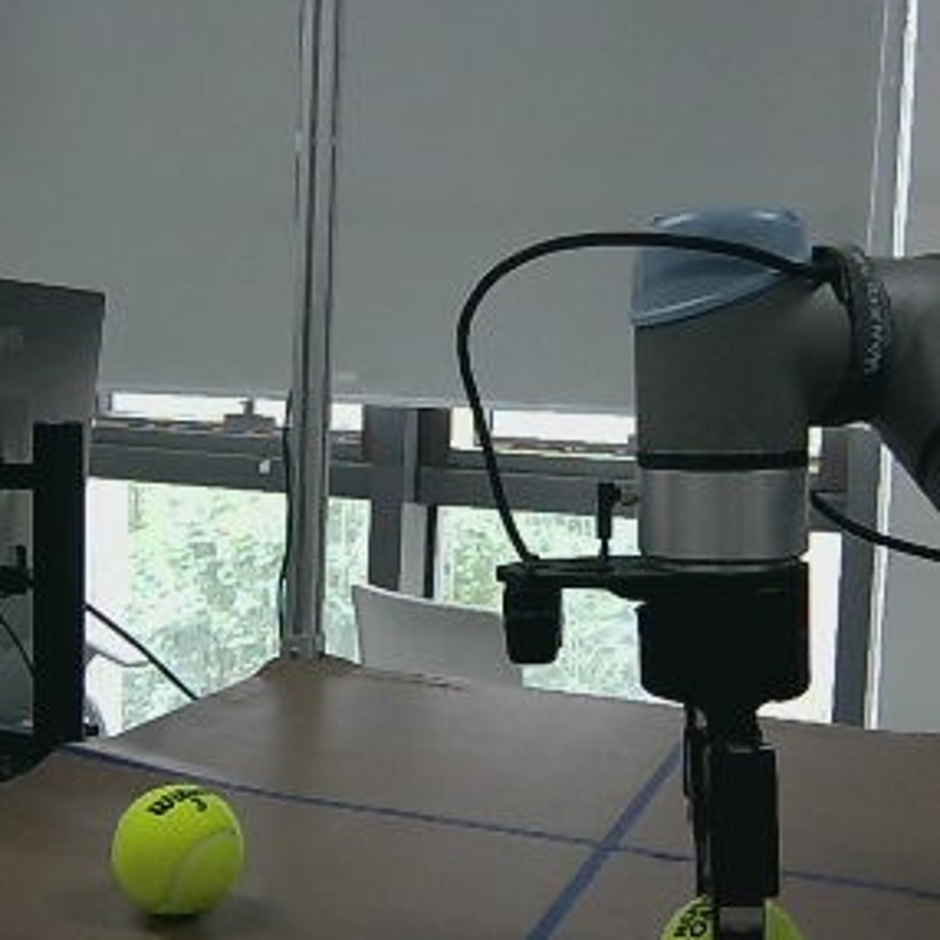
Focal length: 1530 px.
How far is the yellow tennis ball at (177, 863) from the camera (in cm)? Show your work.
Physical span ≈ 6.6 cm
Opposite edges: (177, 783), (177, 915)
Apparent span = 915 - 783 = 132 px
Distance = focal length * physical span / apparent span = 1530 * 6.6 / 132 = 76.5 cm
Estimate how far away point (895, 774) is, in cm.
114.4
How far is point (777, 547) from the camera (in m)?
0.63
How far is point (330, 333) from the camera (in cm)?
141.6
